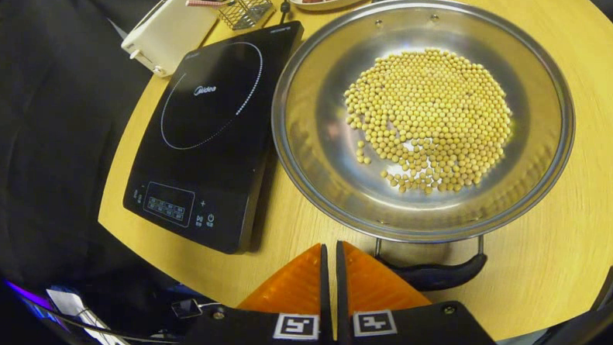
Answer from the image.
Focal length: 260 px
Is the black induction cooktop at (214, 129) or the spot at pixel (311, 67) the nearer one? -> the spot at pixel (311, 67)
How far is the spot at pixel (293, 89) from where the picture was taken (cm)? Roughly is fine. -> 24 cm
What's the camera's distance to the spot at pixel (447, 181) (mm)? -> 200 mm
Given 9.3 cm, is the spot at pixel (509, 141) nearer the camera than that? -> no
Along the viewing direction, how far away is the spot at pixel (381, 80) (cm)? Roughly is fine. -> 26 cm
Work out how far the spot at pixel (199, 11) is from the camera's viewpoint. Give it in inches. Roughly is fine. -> 17 in
